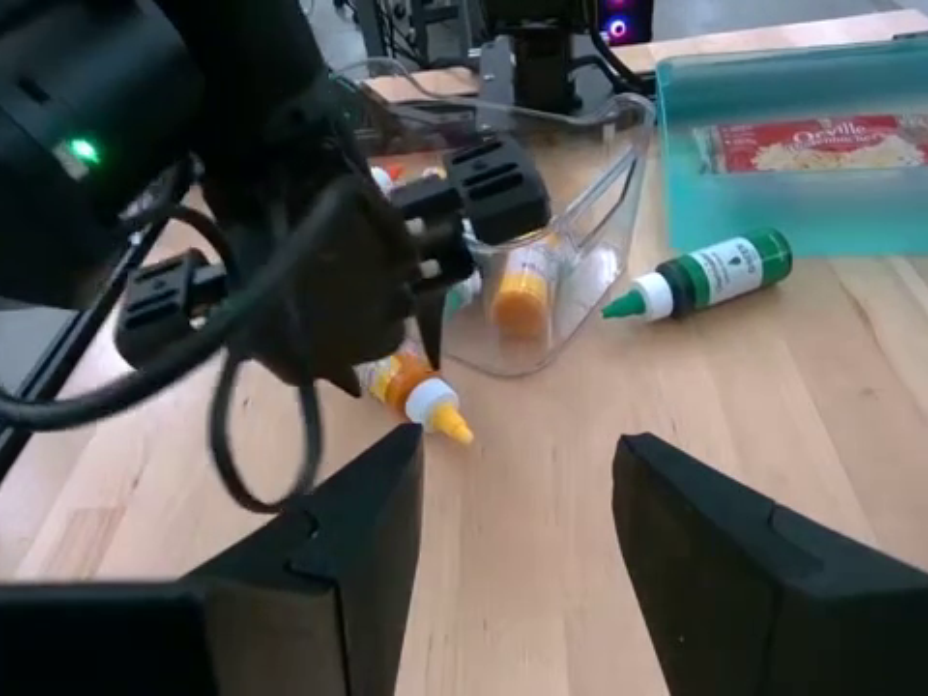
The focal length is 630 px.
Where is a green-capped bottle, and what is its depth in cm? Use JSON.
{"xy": [735, 267], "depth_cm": 37.3}
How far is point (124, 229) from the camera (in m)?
0.164
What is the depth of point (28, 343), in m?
0.480
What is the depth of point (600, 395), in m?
0.357
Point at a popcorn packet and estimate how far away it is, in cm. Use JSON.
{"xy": [878, 142], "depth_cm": 46.9}
